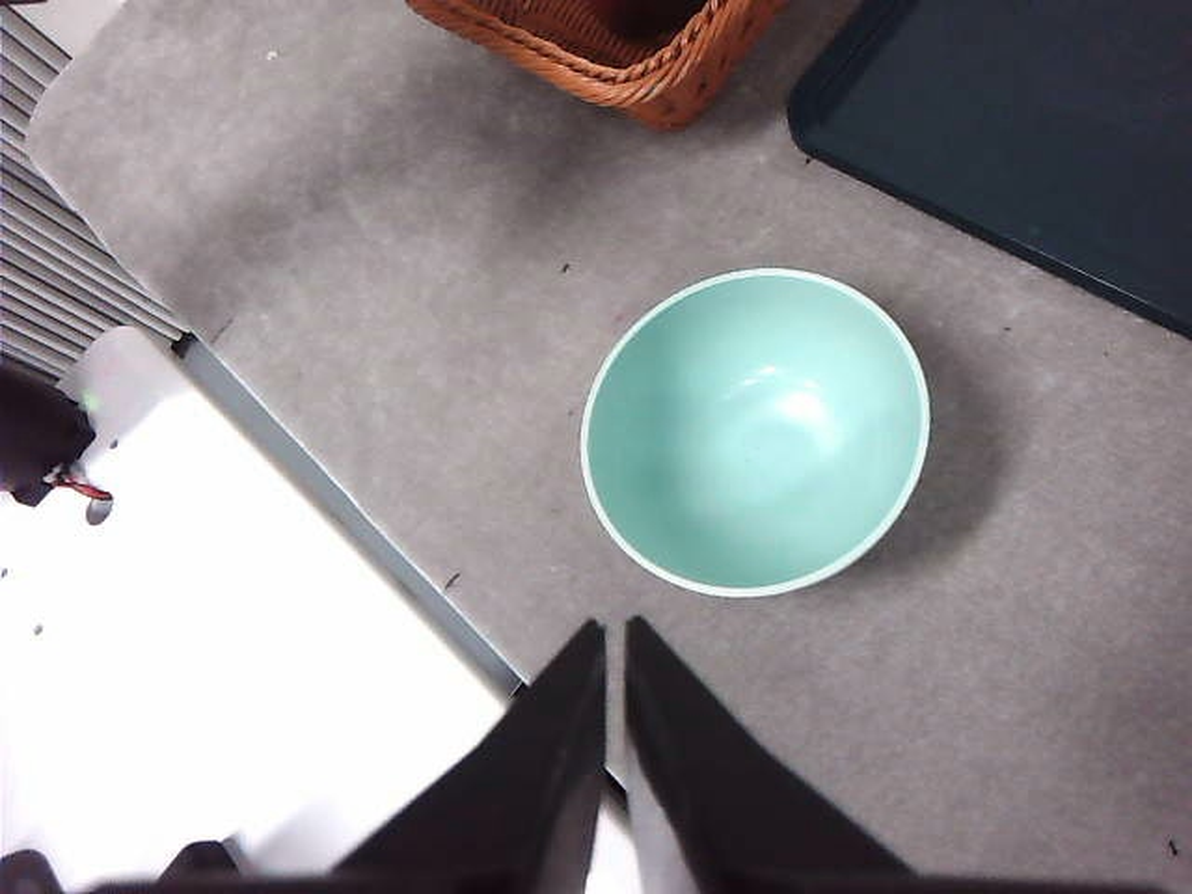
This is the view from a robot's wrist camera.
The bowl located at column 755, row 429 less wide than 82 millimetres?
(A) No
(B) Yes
A
